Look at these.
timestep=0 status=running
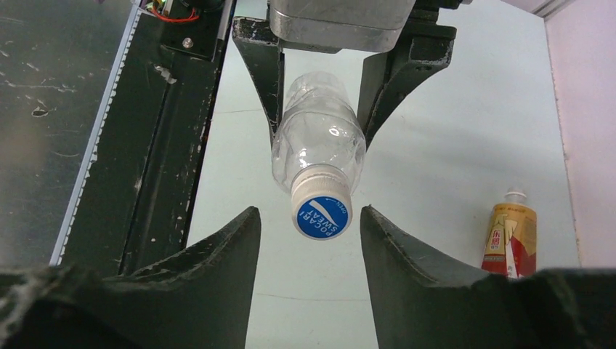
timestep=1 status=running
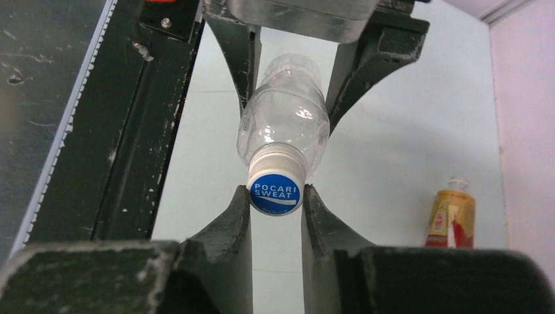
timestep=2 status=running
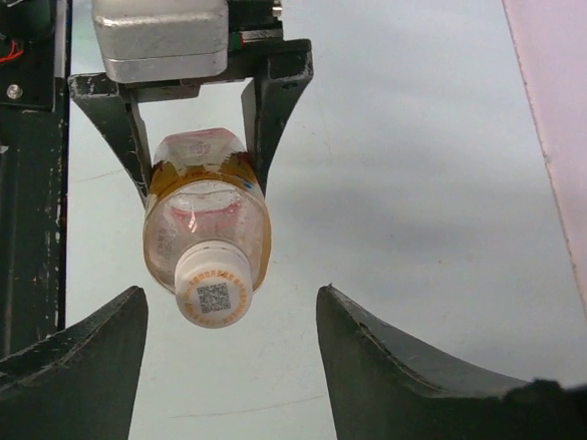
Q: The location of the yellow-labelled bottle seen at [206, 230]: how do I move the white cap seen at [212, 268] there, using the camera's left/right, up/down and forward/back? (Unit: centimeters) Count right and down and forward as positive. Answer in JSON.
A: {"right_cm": -0.4, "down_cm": -1.5, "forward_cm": 2.3}
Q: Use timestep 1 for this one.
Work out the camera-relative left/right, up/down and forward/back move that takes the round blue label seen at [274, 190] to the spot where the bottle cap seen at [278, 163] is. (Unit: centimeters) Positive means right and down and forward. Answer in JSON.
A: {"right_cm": 0.2, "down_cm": -1.3, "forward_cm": 0.4}
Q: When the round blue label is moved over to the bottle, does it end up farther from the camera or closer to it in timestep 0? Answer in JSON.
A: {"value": "farther"}
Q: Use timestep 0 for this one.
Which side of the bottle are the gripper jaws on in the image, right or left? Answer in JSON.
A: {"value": "left"}
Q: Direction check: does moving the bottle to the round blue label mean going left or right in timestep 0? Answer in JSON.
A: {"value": "left"}
